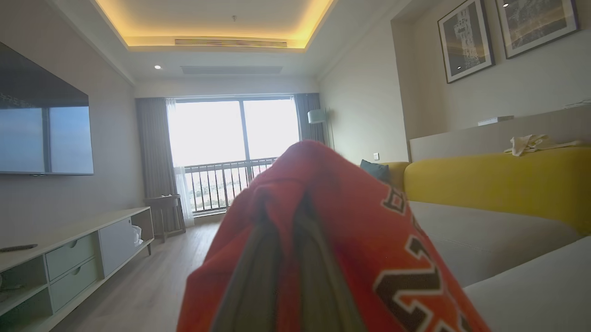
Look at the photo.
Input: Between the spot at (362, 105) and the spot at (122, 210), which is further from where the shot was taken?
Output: spot at (362, 105)
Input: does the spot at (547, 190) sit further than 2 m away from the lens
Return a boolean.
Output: false
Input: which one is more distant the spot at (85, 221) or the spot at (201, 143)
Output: spot at (201, 143)
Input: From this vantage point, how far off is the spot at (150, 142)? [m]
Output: 3.09
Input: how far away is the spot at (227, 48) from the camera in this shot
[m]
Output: 2.80
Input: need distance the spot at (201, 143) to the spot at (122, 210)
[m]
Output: 1.61
